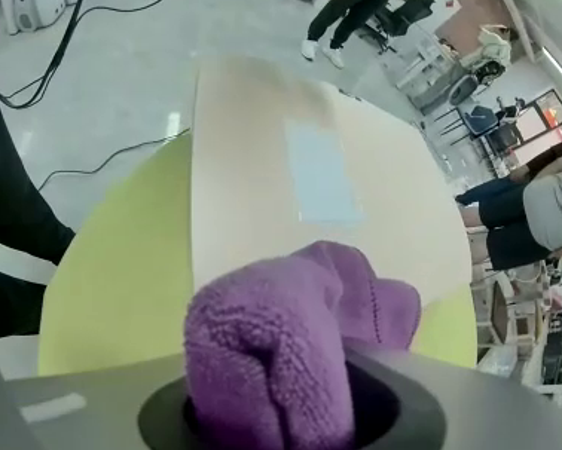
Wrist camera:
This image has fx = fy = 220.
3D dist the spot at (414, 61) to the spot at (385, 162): 4.53 metres
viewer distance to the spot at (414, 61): 3.03 metres
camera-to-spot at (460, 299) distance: 0.32 metres
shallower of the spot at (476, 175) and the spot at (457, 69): the spot at (457, 69)
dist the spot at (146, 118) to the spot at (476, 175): 4.63 metres
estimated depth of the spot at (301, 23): 1.96 metres
